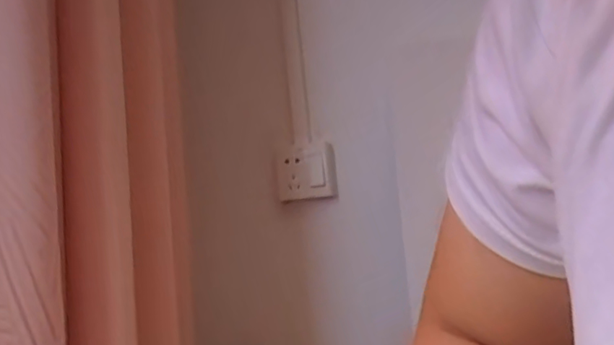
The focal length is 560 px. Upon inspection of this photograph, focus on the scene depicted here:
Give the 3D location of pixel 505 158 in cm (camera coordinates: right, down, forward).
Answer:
(7.9, -0.6, 22.1)

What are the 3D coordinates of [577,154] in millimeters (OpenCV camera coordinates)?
(88, -6, 181)

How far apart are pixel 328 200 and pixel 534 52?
68.8 centimetres

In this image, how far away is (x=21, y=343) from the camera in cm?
46.3

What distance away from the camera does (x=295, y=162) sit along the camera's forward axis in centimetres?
88.2

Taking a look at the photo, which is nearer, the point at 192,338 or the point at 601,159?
the point at 601,159

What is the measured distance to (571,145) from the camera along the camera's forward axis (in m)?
0.183

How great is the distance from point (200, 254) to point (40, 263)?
1.457 ft

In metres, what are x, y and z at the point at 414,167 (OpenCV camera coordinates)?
(0.183, -0.008, 0.946)

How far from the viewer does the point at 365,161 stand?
2.996 ft

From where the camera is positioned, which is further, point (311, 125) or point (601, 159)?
point (311, 125)

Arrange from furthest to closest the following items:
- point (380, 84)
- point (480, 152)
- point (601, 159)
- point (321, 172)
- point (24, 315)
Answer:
point (380, 84) → point (321, 172) → point (24, 315) → point (480, 152) → point (601, 159)

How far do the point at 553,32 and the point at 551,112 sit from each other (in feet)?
0.087

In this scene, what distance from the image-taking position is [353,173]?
0.900 metres

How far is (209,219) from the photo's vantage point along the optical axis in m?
0.900

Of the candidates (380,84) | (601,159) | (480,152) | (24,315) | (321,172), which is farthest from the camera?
(380,84)

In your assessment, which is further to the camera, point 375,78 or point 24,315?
point 375,78

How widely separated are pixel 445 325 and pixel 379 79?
738 millimetres

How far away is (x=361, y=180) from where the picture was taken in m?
0.903

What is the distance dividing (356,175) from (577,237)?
71.9 centimetres

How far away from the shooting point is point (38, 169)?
479 millimetres

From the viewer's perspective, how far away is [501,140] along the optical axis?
0.724ft

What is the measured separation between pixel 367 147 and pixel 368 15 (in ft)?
0.843
